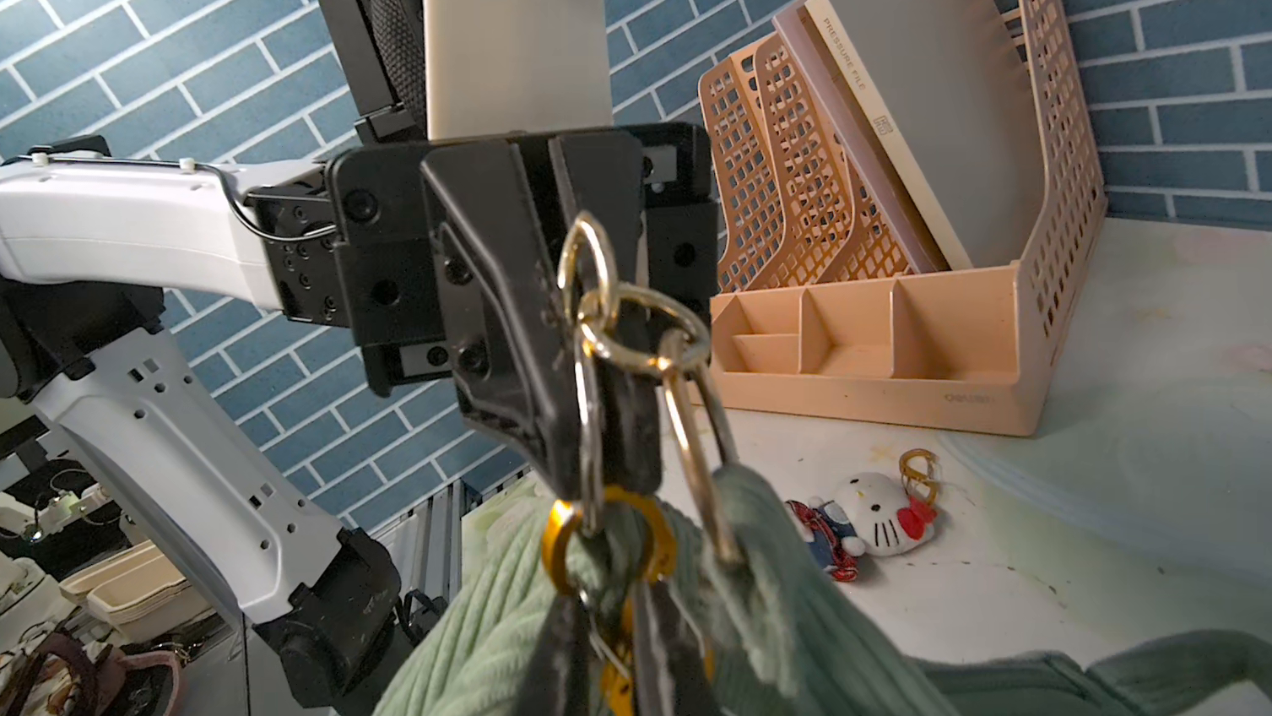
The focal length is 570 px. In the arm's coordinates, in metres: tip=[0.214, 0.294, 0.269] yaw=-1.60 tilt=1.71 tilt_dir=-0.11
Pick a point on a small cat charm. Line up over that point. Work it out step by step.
Small cat charm: pixel (877, 520)
Spot straight below the gripper: (599, 608)
Offset right in the image ≈ 0.084 m
Offset up in the image ≈ 0.226 m
Image right, in the arm's axes = (cos(yaw), sin(yaw)) = (cos(-1.60), sin(-1.60)) = (-0.029, -1.000)
Image up, in the arm's axes = (-sin(yaw), cos(yaw)) = (1.000, -0.029)
Move = offset right · image right + offset up · image up = 0.084 · (-0.029, -1.000) + 0.226 · (1.000, -0.029) = (0.224, -0.091) m
Goal = tip + move = (0.214, 0.294) + (0.224, -0.091) = (0.438, 0.203) m
Distance to move = √(0.224² + (-0.091)²) = 0.242 m
Lined up to begin with (within 0.02 m)? 0.242 ≥ 0.02, so no
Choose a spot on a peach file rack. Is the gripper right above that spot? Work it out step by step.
Peach file rack: pixel (919, 322)
Spot straight below the gripper: (599, 608)
Offset right in the image ≈ 0.187 m
Offset up in the image ≈ 0.343 m
Image right, in the arm's axes = (cos(yaw), sin(yaw)) = (cos(-1.60), sin(-1.60)) = (-0.029, -1.000)
Image up, in the arm's axes = (-sin(yaw), cos(yaw)) = (1.000, -0.029)
Move = offset right · image right + offset up · image up = 0.187 · (-0.029, -1.000) + 0.343 · (1.000, -0.029) = (0.338, -0.197) m
Goal = tip + move = (0.214, 0.294) + (0.338, -0.197) = (0.552, 0.097) m
Distance to move = √(0.338² + (-0.197)²) = 0.391 m
Lined up (within 0.02 m)? 0.391 ≥ 0.02, so no
